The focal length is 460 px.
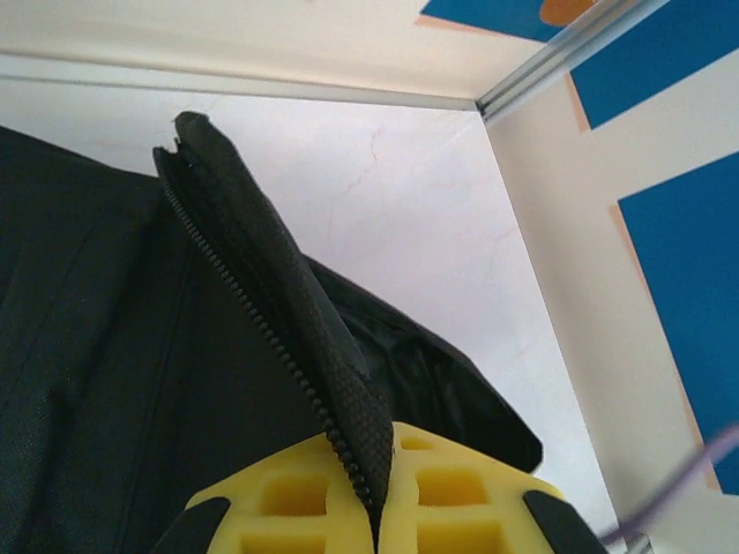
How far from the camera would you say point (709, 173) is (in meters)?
0.561

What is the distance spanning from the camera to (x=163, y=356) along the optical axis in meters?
0.334

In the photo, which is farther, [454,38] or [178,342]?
[454,38]

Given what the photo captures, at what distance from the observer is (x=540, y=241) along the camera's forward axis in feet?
2.469

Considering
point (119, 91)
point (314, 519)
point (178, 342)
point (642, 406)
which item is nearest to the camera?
point (314, 519)

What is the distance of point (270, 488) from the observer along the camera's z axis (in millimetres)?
69

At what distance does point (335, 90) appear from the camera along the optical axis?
0.591m

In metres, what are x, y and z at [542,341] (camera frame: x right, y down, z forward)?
(0.258, 0.097, 0.679)

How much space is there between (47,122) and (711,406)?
82.6 cm

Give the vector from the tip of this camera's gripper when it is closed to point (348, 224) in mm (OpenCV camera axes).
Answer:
(-28, -97, 450)

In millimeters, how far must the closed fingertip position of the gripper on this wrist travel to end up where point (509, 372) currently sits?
571

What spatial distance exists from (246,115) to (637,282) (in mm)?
573

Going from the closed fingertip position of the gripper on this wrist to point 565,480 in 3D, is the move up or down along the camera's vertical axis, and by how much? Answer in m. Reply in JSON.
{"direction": "down", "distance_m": 0.250}

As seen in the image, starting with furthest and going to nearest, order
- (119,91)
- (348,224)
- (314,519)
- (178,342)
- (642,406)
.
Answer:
(642,406) → (348,224) → (119,91) → (178,342) → (314,519)

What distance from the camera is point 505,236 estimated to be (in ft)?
2.288

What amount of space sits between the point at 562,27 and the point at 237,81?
45.8cm

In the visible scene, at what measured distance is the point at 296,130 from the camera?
1.770 feet

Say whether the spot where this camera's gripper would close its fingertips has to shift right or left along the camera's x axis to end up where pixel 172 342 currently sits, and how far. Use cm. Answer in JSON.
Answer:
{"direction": "left", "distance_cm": 15.0}

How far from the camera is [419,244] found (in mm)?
598

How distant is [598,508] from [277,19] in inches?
29.89

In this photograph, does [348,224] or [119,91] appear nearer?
[119,91]

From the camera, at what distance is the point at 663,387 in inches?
25.22

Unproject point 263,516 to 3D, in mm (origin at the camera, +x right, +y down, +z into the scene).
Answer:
(-14, 32, 61)

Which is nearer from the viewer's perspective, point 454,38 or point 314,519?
point 314,519

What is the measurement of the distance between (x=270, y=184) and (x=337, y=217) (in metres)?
0.086

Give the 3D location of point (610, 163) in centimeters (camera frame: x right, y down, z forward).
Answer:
(34.8, -16.4, 65.3)

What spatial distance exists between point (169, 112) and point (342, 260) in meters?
0.238
